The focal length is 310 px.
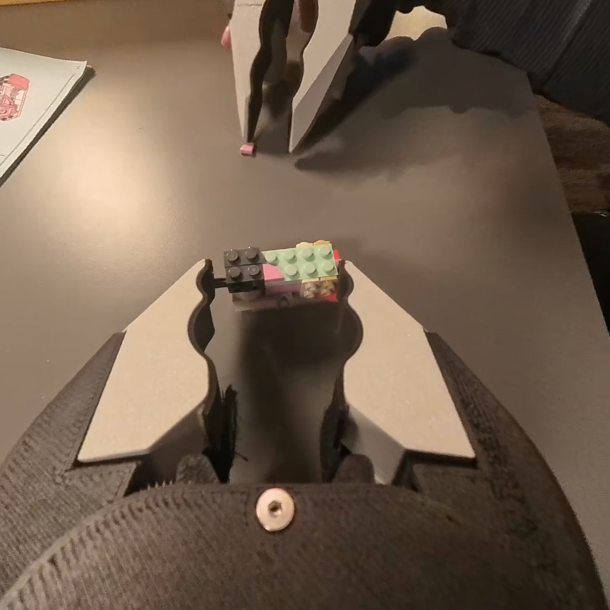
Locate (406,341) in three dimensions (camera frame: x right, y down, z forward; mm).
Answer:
(28, 10, 93)

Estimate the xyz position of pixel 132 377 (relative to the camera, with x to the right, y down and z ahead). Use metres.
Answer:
(-0.043, 0.018, 0.075)

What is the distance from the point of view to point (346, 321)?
110 mm

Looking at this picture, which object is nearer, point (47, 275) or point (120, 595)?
point (120, 595)

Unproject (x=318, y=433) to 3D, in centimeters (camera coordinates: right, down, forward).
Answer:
(0.5, 5.7, 14.4)

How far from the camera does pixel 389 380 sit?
0.263 ft

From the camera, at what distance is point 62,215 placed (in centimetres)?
17.1

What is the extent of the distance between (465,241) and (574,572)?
6.47 inches

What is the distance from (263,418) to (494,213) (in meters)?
0.178

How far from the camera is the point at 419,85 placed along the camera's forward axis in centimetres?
23.4

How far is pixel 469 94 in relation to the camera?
0.768 feet

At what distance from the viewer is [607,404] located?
6.31 inches

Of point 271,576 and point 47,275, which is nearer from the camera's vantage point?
point 271,576

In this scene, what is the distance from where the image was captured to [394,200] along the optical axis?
0.194m

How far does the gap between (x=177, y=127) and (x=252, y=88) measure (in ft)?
0.201

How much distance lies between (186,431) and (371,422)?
40 millimetres

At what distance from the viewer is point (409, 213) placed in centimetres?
19.2

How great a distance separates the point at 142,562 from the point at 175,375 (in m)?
0.039

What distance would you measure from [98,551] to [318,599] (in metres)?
0.032

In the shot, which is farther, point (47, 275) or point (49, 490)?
point (47, 275)

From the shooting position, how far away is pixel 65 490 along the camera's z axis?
0.175ft
